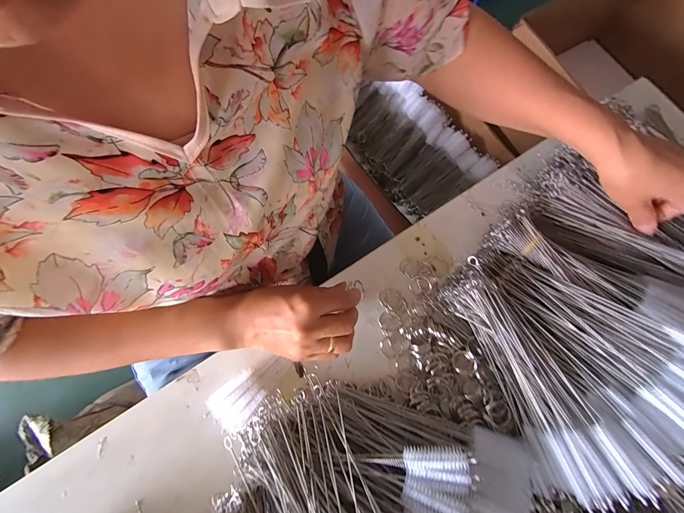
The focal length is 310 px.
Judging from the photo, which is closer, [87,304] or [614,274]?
[87,304]

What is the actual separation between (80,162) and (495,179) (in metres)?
0.41

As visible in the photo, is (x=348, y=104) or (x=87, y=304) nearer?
(x=87, y=304)

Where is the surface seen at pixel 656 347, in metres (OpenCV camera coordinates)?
(0.279, 0.081, 0.271)

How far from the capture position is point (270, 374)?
33.8 centimetres

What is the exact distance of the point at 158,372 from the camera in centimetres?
41.2

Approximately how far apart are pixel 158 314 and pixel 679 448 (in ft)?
1.48

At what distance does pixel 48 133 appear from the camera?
13.6 cm

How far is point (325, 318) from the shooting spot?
28.0cm

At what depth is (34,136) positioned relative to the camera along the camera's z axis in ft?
0.44

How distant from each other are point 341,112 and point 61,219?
0.20 m

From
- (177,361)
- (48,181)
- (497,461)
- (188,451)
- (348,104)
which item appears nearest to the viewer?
(48,181)

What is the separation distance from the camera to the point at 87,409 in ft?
2.68

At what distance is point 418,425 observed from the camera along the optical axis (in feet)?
1.00

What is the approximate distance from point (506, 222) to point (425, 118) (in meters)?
0.55

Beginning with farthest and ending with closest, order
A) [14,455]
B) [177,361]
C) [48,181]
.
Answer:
[14,455], [177,361], [48,181]

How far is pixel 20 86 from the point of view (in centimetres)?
12.3

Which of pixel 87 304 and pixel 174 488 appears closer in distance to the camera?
pixel 87 304

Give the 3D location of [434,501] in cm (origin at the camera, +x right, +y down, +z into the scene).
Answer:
(7.5, 19.8, 24.7)

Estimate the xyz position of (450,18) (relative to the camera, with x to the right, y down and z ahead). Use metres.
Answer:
(0.105, -0.230, 0.295)

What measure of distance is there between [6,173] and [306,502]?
11.56 inches

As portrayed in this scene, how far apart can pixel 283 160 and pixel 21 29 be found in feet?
0.49

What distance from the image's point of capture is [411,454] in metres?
0.26
